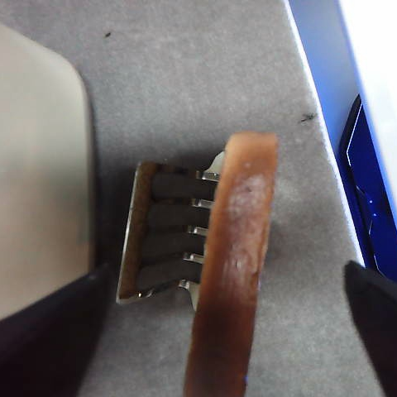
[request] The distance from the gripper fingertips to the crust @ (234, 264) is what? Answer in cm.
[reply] 2.1 cm.
